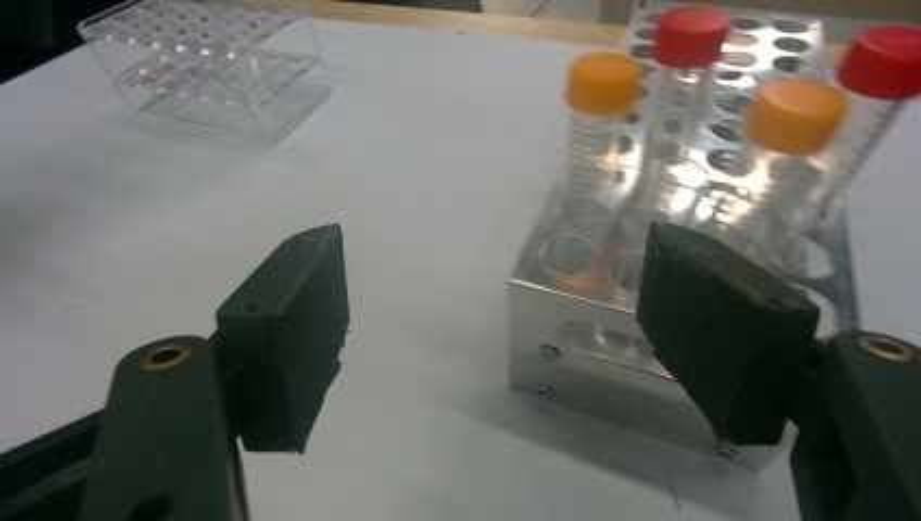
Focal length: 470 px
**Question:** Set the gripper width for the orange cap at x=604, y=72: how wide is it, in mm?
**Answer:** ~19mm.

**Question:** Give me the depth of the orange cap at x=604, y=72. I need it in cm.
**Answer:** ~13.4cm.

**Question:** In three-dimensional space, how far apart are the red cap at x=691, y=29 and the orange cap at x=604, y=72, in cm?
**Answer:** ~2.8cm.

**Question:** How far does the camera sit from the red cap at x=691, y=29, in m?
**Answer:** ~0.134m.

